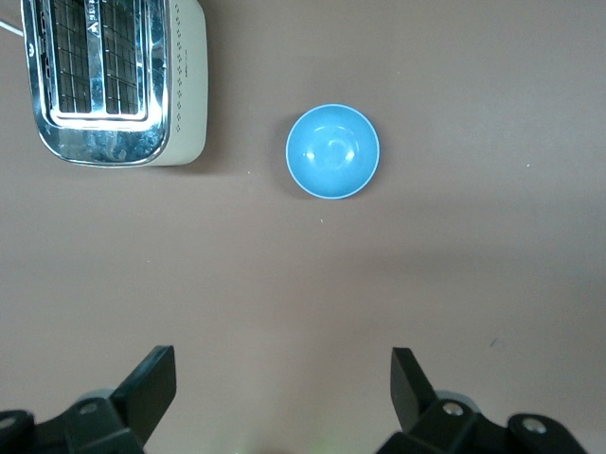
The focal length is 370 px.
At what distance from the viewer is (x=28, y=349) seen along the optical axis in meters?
0.65

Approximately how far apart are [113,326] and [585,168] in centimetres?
83.3

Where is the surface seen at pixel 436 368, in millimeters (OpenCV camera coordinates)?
(233, 246, 654)

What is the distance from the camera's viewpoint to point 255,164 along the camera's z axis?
0.59 m

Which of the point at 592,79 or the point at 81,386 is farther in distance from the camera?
the point at 81,386

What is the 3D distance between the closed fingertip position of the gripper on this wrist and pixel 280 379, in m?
0.54

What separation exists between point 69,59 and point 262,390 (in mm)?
579

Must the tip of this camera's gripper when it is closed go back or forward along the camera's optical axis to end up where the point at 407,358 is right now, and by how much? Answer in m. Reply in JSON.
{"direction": "back", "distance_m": 0.028}

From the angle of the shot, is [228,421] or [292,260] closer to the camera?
[292,260]

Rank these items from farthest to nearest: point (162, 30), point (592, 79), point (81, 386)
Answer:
point (81, 386), point (592, 79), point (162, 30)

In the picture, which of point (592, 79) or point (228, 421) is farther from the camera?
point (228, 421)

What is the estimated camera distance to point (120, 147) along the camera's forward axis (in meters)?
0.41

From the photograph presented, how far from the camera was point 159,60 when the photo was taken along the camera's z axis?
1.298 ft

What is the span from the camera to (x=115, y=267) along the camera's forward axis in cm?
61.9

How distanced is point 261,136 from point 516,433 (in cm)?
53.9

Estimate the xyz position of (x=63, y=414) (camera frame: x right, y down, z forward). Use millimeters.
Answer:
(-69, 52, 103)

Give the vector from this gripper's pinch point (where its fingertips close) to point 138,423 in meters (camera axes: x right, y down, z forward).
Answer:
(-0.045, 0.001, -0.045)

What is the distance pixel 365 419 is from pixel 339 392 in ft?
0.25

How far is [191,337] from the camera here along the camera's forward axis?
2.113 feet

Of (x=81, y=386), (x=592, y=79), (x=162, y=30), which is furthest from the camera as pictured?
(x=81, y=386)

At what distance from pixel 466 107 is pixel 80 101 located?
534 millimetres

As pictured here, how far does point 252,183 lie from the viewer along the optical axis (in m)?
0.59

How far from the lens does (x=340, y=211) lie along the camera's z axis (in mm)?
601

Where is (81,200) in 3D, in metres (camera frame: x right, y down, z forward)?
(-0.367, -0.049, 0.596)

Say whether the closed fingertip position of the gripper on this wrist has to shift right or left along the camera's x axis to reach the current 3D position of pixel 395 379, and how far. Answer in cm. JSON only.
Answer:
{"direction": "right", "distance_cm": 4.6}

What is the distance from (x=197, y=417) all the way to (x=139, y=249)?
1.088ft

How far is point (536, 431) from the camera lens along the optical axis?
93 millimetres
